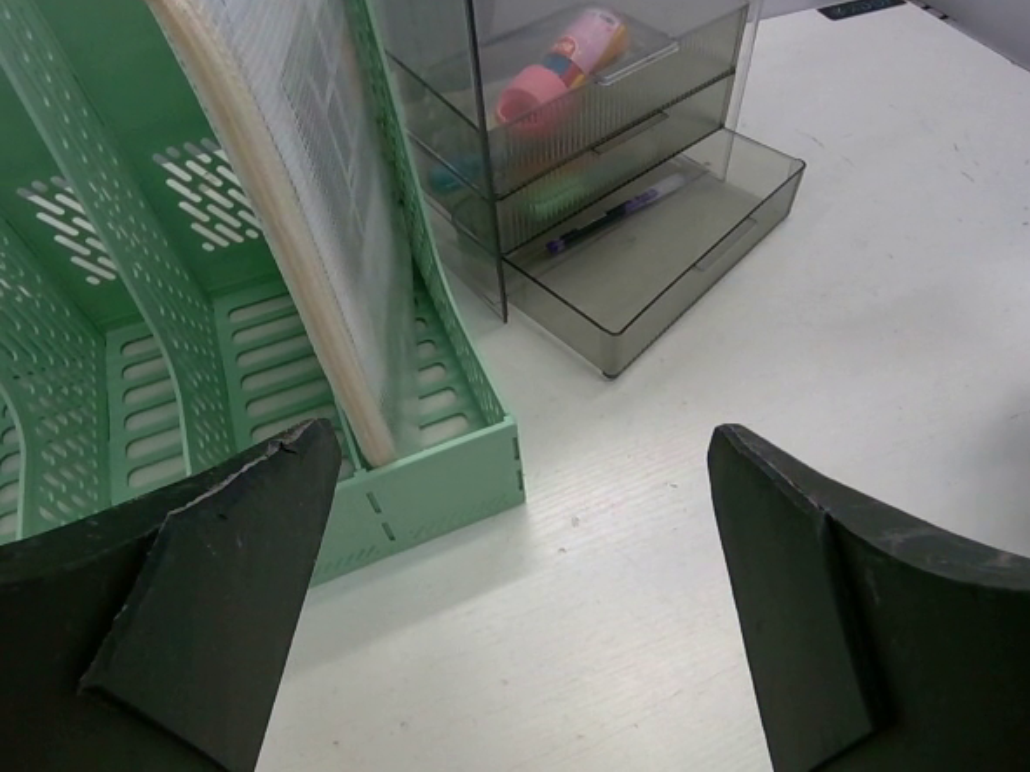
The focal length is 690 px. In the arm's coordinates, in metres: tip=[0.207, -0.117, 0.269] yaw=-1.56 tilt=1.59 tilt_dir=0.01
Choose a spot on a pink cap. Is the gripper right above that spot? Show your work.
Pink cap: pixel (535, 84)
Spot straight below the gripper: (540, 723)
Offset right in the picture ≈ -0.004 m
Offset up in the picture ≈ 0.325 m
Picture right, in the arm's axes = (cos(yaw), sin(yaw)) = (cos(-1.56), sin(-1.56)) = (0.011, -1.000)
Picture up, in the arm's axes = (-sin(yaw), cos(yaw)) = (1.000, 0.011)
Move = offset right × picture right + offset up × picture up = -0.004 × (0.011, -1.000) + 0.325 × (1.000, 0.011) = (0.325, 0.008) m
Target = tip + move = (0.207, -0.117) + (0.325, 0.008) = (0.532, -0.109) m
Distance to move = √(0.325² + 0.008²) = 0.325 m
Lined up (within 0.02 m)? 0.325 ≥ 0.02, so no
